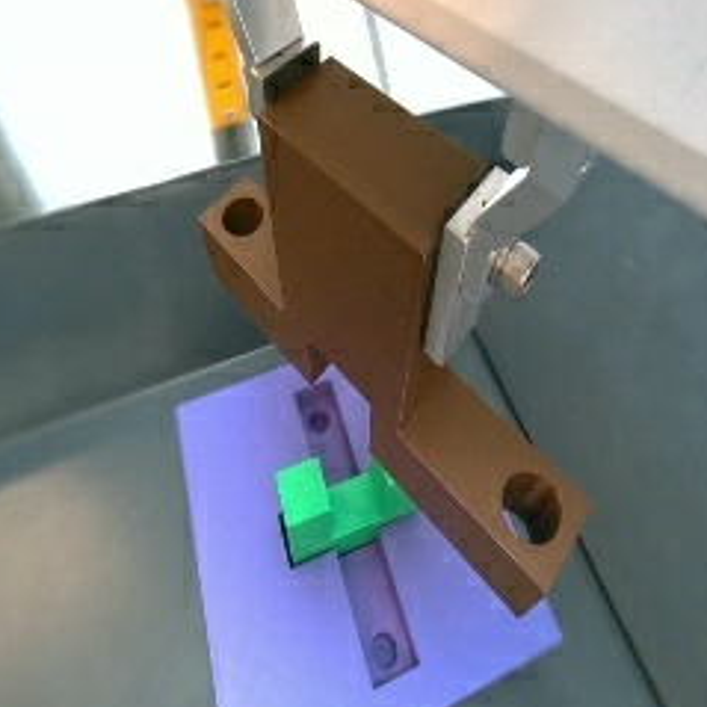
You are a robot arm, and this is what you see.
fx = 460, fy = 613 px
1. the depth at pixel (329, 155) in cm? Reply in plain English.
The depth of pixel (329, 155) is 12.2 cm.
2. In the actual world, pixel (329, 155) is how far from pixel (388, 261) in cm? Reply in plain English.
From pixel (329, 155) to pixel (388, 261) it is 2.7 cm.
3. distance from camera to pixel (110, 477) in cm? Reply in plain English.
The range from the camera to pixel (110, 477) is 41.3 cm.
